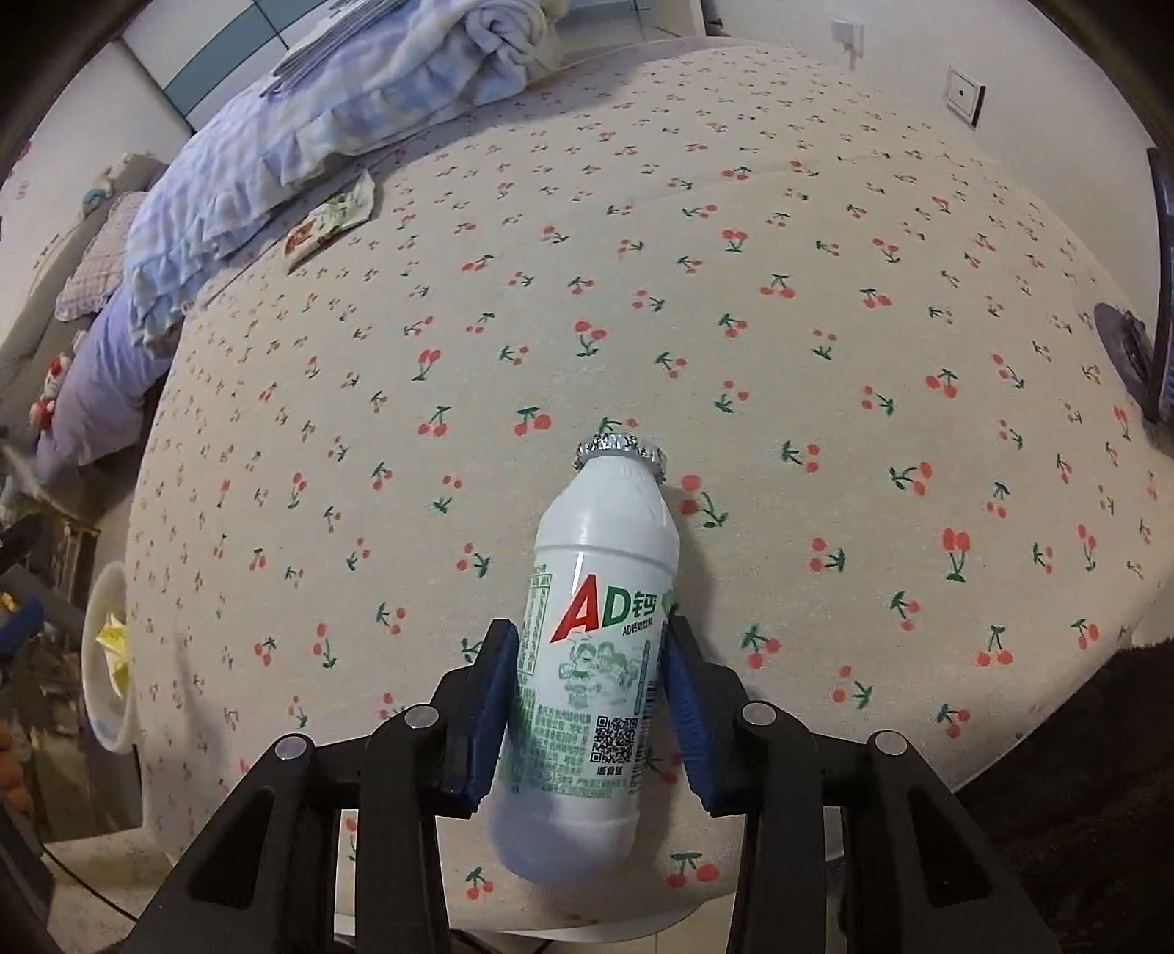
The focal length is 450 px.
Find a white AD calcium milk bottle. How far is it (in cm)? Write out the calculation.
Pixel: (609, 544)
Opposite edges: (520, 648), (657, 670)
Size in pixels = √((657 − 520)² + (670 − 648)²) = 139 px
True size ≈ 3.3 cm
Distance from the camera = focal length × true size / size in pixels = 450 × 3.3 / 139 = 10.7 cm
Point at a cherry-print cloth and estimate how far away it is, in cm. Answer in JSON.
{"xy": [711, 249], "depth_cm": 17.0}
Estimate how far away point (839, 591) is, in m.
0.118
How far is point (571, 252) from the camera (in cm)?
18.8
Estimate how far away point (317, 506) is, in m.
0.174
